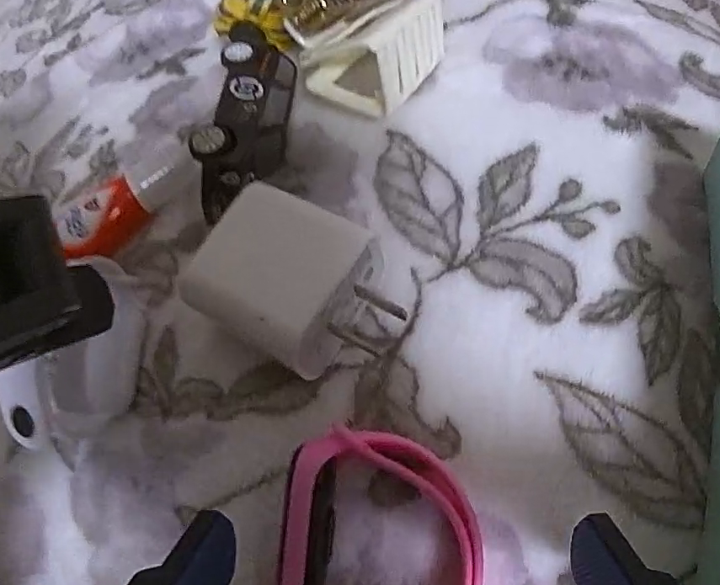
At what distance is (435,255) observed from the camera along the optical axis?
0.497ft

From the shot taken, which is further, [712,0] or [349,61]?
[712,0]

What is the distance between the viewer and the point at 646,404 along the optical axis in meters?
0.121

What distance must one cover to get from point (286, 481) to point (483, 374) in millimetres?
61

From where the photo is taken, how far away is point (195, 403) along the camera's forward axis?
0.148 metres

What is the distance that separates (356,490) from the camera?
0.128m

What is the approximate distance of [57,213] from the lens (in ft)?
0.655

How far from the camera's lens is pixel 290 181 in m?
0.175

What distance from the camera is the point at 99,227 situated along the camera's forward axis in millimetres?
166

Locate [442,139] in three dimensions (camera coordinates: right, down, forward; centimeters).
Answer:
(2.7, -5.3, 17.0)

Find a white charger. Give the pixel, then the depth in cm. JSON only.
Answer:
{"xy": [280, 289], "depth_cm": 12.8}

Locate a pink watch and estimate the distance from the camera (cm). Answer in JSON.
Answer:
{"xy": [381, 558], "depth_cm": 11.9}

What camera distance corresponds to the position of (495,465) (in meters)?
0.123

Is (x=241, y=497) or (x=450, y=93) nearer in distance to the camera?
(x=241, y=497)

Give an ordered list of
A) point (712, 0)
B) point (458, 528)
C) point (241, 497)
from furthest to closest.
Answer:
point (712, 0) → point (241, 497) → point (458, 528)

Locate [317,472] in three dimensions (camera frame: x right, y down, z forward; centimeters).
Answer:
(-1.0, 4.2, 11.5)

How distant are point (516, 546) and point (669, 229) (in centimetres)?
10.6

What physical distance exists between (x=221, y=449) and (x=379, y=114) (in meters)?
0.119

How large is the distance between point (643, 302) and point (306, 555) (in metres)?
0.114
